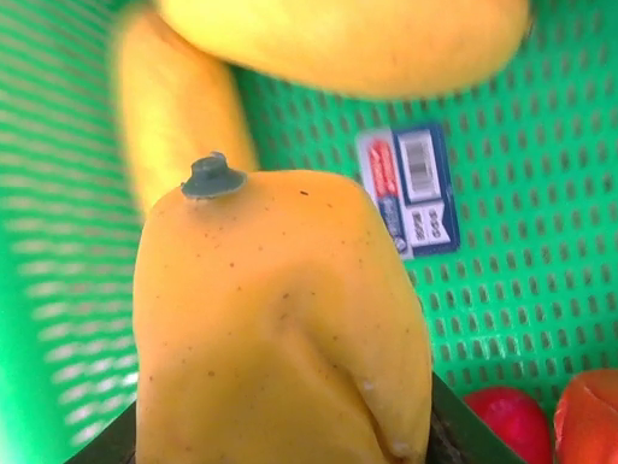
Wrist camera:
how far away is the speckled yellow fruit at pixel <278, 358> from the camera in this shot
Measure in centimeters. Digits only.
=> 6.5
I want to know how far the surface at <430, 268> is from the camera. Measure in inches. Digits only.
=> 7.9
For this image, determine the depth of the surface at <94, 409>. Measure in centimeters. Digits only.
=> 16.2
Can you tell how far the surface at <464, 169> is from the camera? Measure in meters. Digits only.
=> 0.192
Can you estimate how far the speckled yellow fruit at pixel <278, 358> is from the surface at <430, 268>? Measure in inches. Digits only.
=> 5.8
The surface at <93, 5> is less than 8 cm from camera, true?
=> No
